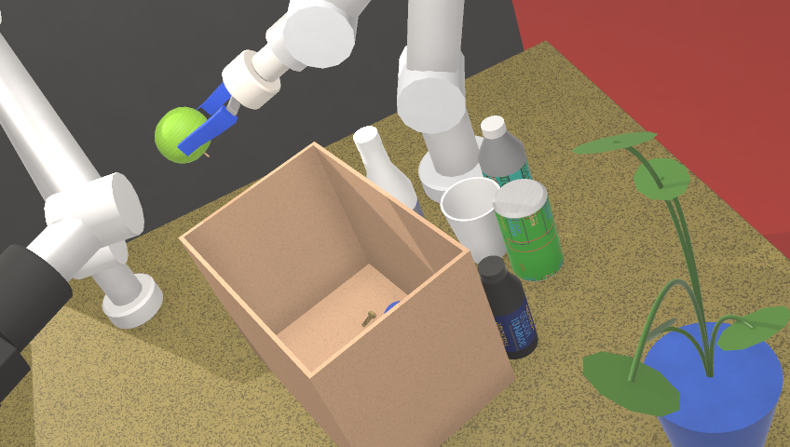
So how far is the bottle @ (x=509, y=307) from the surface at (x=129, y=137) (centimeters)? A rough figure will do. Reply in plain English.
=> In the real scene, the bottle @ (x=509, y=307) and the surface at (x=129, y=137) are separated by 80 cm, point to point.
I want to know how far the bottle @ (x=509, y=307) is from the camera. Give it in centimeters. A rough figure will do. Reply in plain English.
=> The camera sees the bottle @ (x=509, y=307) at a depth of 98 cm.
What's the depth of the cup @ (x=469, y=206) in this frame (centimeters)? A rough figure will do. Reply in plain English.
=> The cup @ (x=469, y=206) appears at a camera distance of 117 cm.
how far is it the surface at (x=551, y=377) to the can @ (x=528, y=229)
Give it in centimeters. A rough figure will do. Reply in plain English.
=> The distance from the surface at (x=551, y=377) to the can @ (x=528, y=229) is 17 cm.
